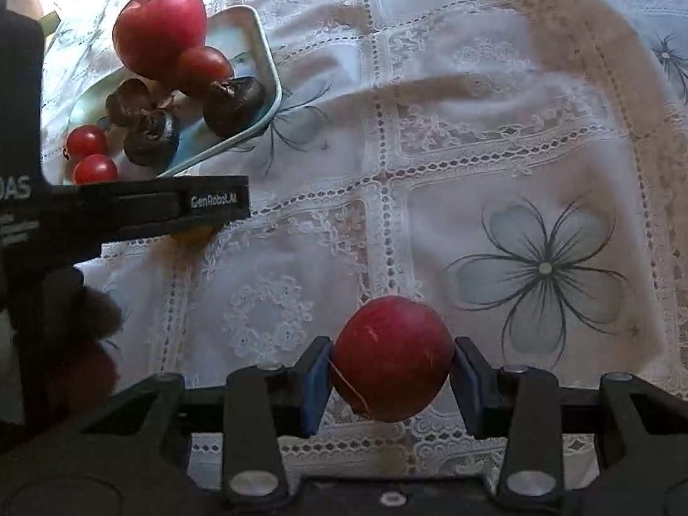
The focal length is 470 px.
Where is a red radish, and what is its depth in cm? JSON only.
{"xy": [392, 355], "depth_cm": 12.3}
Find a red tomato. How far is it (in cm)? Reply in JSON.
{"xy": [92, 169], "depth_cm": 27.2}
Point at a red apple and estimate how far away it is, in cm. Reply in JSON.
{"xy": [163, 20], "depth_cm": 27.2}
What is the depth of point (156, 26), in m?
0.27
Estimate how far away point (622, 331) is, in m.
0.17
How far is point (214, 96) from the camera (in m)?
0.28
